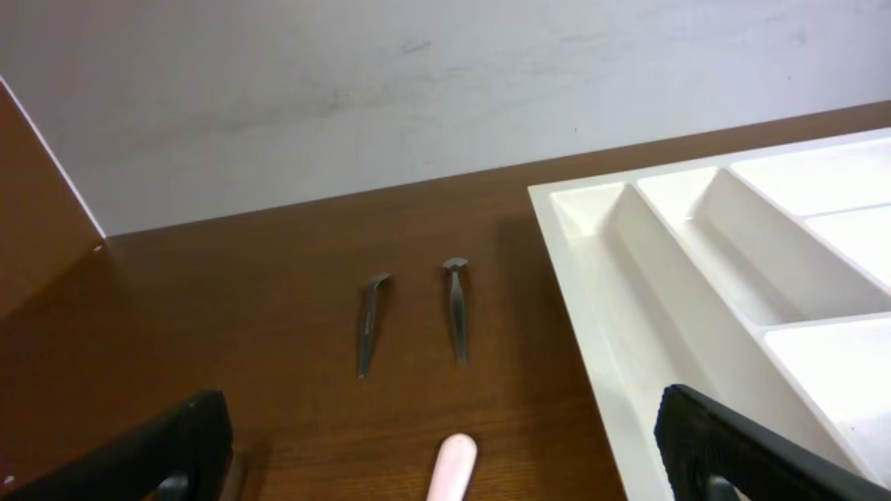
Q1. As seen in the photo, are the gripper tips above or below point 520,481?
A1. above

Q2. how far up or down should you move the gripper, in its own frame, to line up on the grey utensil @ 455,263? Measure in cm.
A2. 12.8 down

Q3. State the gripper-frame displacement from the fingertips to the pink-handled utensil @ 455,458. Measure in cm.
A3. 0.5 to the right, 14.6 down, 10.8 forward

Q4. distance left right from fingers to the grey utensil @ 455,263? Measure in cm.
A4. 0.8 to the right

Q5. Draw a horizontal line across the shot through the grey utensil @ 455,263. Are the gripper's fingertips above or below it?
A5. below

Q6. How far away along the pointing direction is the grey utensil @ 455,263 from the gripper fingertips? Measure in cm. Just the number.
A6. 31.1

